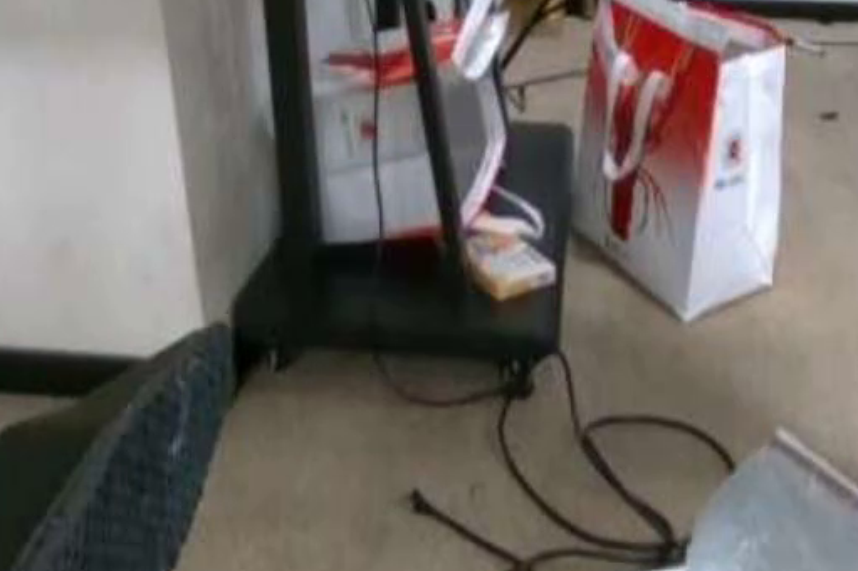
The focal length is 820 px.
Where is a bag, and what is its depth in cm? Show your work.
Position in the image: (677, 185)
Edge pixels: (581, 139), (780, 162)
Size in the image = √((780 - 581)² + (162 - 139)²) = 200 px
Actual size ≈ 29.6 cm
Distance from the camera = focal length × actual size / size in the image = 820 × 29.6 / 200 = 121.4 cm
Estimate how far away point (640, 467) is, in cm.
91.5
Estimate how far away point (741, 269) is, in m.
1.197
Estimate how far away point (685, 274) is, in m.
1.143
